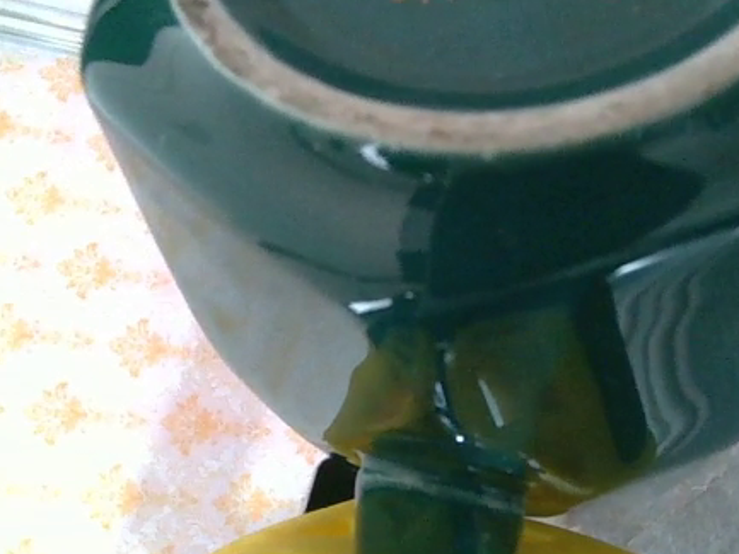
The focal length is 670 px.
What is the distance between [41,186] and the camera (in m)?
0.717

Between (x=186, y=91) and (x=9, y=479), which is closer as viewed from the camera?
(x=186, y=91)

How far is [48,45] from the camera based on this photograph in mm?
755

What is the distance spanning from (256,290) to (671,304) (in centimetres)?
3.9

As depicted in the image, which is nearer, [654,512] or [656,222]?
[656,222]

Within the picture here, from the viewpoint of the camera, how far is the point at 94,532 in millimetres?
635

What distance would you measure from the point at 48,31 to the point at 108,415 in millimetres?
412

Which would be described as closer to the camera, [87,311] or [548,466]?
[548,466]

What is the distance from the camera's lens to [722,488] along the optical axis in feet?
1.586

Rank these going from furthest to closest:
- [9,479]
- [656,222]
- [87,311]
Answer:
1. [87,311]
2. [9,479]
3. [656,222]

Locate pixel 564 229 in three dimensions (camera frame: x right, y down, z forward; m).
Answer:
(0.016, -0.004, 0.053)

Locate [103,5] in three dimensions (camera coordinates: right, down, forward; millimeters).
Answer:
(-27, -28, 71)

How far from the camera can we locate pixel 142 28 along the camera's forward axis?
67 millimetres

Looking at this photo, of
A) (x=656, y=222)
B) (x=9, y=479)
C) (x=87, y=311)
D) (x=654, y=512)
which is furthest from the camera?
(x=87, y=311)

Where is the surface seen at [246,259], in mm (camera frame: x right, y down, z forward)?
(-11, -2, 63)

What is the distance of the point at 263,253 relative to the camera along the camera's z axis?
0.200 feet

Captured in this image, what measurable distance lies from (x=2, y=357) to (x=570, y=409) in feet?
2.318

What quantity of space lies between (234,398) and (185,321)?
0.310ft

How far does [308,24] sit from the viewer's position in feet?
0.202

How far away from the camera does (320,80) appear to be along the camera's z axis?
0.194 feet

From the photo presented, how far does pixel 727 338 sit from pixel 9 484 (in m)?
0.699

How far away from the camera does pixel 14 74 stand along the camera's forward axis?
744mm

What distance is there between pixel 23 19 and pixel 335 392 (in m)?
0.811
